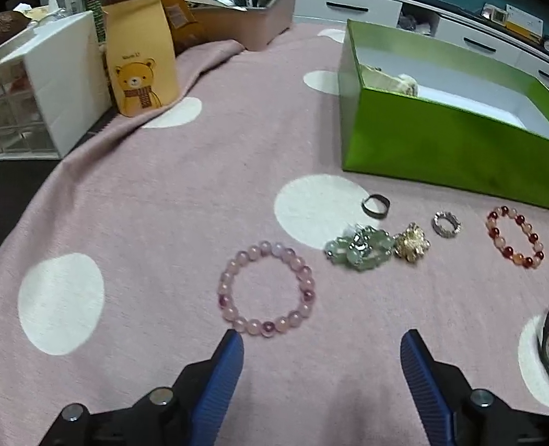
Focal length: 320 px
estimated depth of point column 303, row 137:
27 cm.
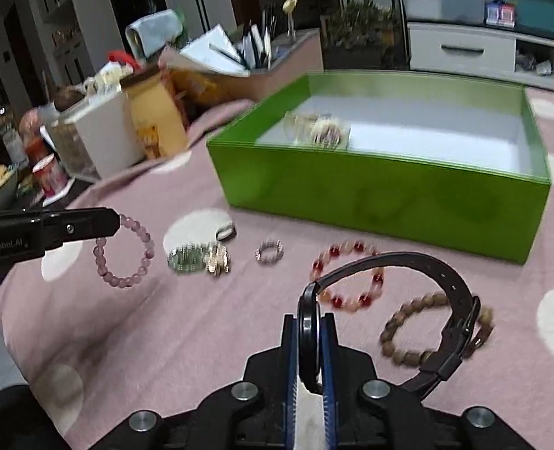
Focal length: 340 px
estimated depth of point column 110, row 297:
28 cm.
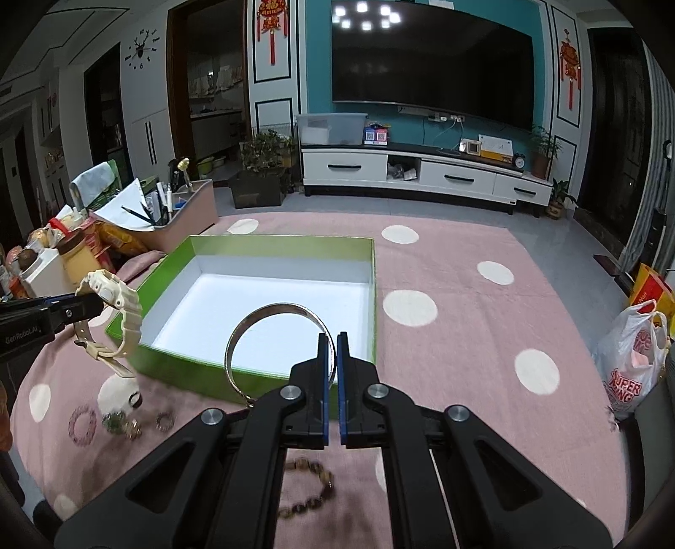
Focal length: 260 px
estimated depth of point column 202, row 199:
50 cm.
